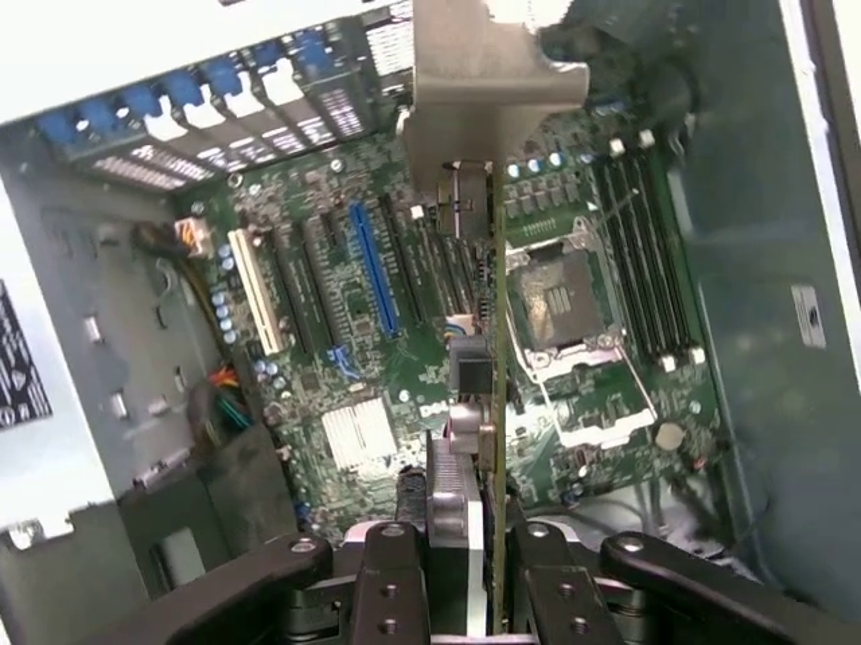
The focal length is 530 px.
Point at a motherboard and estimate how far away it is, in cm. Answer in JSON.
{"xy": [342, 292], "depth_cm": 36.6}
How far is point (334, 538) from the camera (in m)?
0.385
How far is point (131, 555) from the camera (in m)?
0.232
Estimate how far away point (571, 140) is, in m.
0.354
